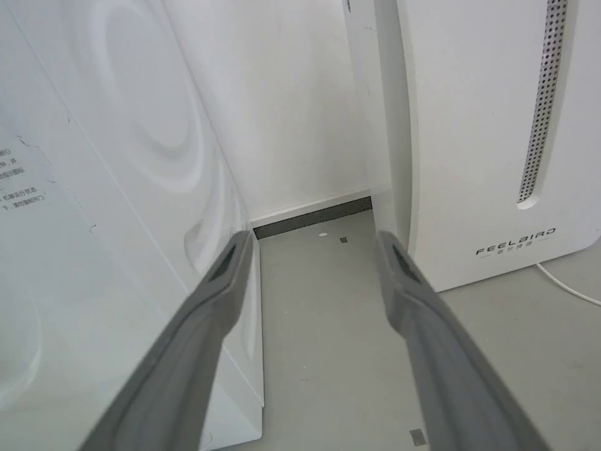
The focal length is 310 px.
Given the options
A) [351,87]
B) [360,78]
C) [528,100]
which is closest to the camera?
[528,100]

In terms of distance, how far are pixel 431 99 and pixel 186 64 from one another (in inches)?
19.68

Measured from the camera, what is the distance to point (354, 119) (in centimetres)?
70.9

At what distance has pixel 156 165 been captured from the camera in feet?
1.139

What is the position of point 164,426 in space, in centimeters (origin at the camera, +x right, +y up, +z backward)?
(-2.4, -3.6, -5.4)

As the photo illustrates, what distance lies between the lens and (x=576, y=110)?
378 mm

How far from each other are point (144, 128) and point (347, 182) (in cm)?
54.6

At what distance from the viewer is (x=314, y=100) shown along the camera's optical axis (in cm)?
68.0

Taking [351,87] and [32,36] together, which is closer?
[32,36]

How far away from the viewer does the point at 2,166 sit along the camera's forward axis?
0.187m

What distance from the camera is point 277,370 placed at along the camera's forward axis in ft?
1.807

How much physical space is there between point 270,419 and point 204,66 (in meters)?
0.666

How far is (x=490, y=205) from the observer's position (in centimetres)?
45.2

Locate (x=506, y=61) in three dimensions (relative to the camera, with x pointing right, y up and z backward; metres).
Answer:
(0.233, 0.186, -0.332)

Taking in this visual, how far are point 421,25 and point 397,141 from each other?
0.148 metres

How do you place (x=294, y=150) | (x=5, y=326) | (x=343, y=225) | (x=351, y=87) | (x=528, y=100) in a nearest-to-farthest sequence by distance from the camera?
(x=5, y=326) → (x=528, y=100) → (x=351, y=87) → (x=294, y=150) → (x=343, y=225)

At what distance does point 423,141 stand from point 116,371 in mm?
430

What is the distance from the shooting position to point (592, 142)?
1.346ft

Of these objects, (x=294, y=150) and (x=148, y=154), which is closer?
(x=148, y=154)

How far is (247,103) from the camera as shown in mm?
670

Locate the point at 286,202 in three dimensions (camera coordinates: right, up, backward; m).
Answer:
(-0.037, 0.062, -0.815)

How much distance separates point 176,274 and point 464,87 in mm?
379

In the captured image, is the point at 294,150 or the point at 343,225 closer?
the point at 294,150
